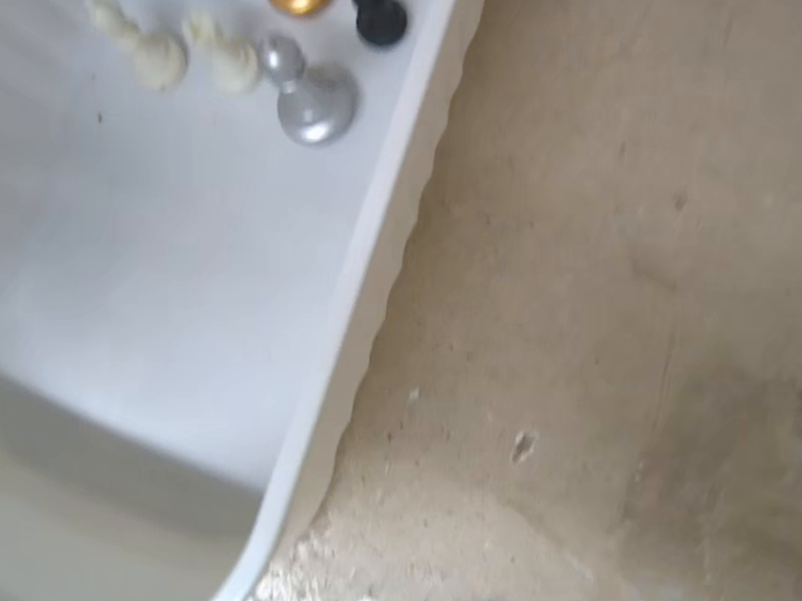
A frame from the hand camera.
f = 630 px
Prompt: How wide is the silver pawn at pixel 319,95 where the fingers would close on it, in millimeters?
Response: roughly 23 millimeters

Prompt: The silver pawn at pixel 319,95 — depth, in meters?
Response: roughly 0.207 meters

